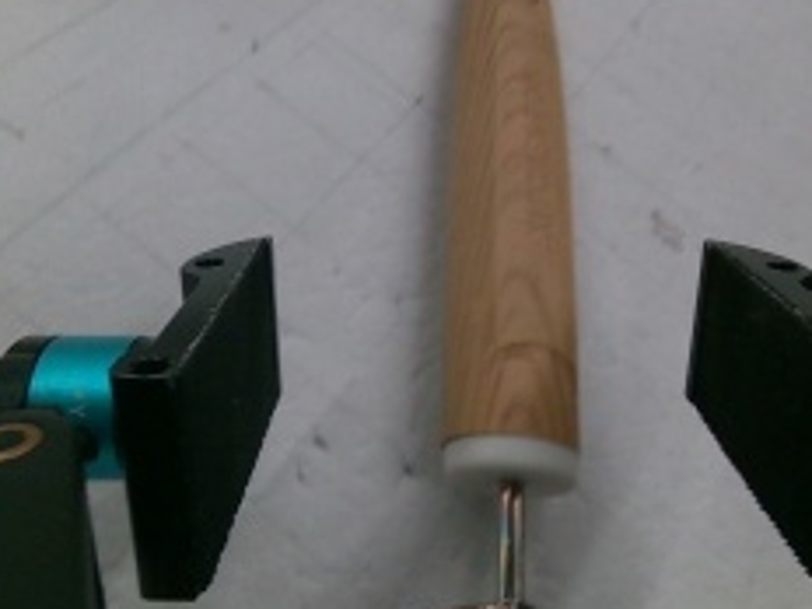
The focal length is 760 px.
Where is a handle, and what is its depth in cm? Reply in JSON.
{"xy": [509, 309], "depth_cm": 11.3}
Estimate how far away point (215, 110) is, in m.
0.14
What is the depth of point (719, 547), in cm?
12.6
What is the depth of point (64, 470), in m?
0.06
